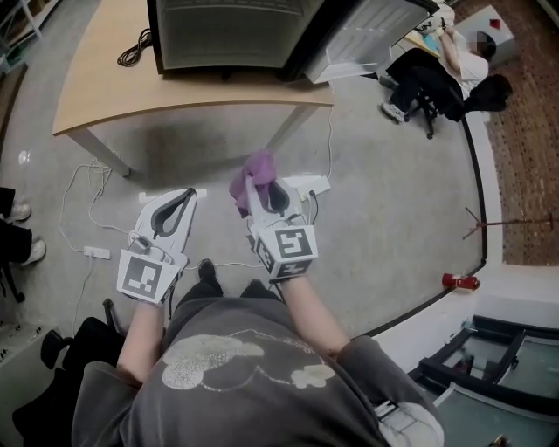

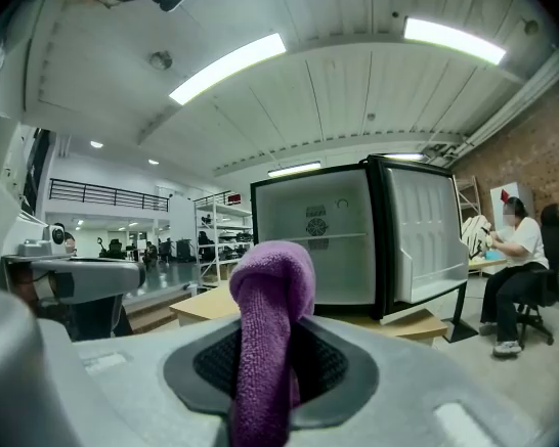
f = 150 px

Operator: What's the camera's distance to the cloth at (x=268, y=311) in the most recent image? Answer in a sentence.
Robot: From the lens, the cloth at (x=268, y=311) in the most recent image is about 2.7 inches away.
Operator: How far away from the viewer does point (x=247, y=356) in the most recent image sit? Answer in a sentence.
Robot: The z-distance from the camera to point (x=247, y=356) in the most recent image is 2.4 inches.
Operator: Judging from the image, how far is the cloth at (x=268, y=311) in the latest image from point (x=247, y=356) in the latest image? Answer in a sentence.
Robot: Measured in 3D, the distance from the cloth at (x=268, y=311) in the latest image to point (x=247, y=356) in the latest image is 1.0 inches.
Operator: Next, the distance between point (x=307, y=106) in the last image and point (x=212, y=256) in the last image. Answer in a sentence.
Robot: A straight line from point (x=307, y=106) in the last image to point (x=212, y=256) in the last image would be 134.0 inches long.
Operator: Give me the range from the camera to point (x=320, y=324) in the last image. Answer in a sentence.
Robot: Point (x=320, y=324) in the last image appears at a camera distance of 2.9 inches.
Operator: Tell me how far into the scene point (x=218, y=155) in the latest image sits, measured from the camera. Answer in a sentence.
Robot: The distance from the camera to point (x=218, y=155) in the latest image is 115.9 inches.
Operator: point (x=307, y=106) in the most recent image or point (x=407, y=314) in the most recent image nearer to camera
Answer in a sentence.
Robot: Depth-wise, of point (x=307, y=106) in the most recent image and point (x=407, y=314) in the most recent image, the nearer is point (x=407, y=314) in the most recent image.
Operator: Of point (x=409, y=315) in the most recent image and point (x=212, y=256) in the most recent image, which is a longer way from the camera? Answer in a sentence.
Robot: In terms of distance to the camera, between point (x=409, y=315) in the most recent image and point (x=212, y=256) in the most recent image the larger belongs to point (x=212, y=256) in the most recent image.
